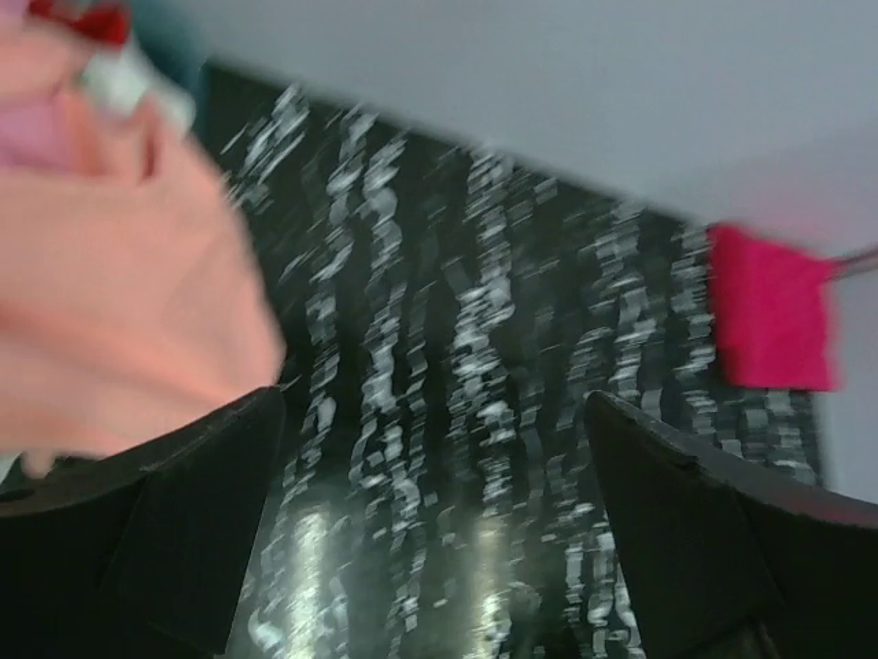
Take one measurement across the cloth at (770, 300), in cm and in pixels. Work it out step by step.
Physical span ≈ 23.1 cm
Opposite edges: (770, 240), (772, 387)
Apparent span = √((772 - 770)² + (387 - 240)²) = 147 px
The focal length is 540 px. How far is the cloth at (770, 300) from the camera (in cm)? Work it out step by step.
Distance = focal length × physical span / apparent span = 540 × 23.1 / 147 = 84.9 cm
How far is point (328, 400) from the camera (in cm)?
51.5
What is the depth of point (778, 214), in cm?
74.7
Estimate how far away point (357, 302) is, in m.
0.552
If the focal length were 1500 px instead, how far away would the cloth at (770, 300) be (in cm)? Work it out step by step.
Distance = focal length × physical span / apparent span = 1500 × 23.1 / 147 = 235.7 cm
